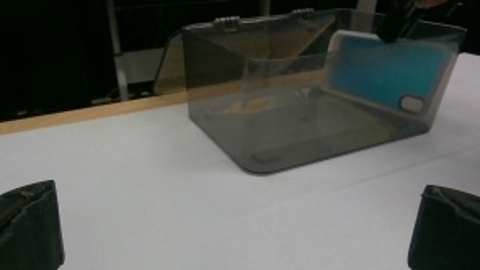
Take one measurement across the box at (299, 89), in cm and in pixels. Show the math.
Actual size ≈ 25.9 cm
Edge pixels: (188, 101), (449, 74)
Size in the image = √((449 - 188)² + (101 - 74)²) = 262 px
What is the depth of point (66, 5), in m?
1.455
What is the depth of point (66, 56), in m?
1.558
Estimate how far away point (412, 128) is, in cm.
35.7
